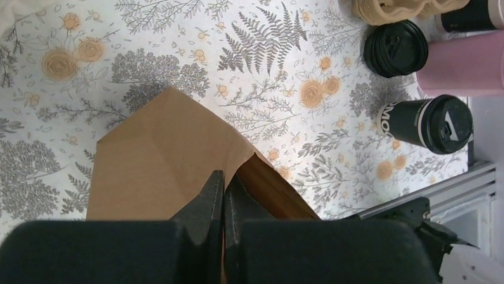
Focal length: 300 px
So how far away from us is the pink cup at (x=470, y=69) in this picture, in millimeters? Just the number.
482
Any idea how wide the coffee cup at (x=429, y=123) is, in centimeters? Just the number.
7.6
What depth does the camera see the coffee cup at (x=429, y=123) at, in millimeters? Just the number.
443
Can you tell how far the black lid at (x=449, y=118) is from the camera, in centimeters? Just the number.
44.3
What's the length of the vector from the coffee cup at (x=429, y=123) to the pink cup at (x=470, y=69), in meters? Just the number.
0.135
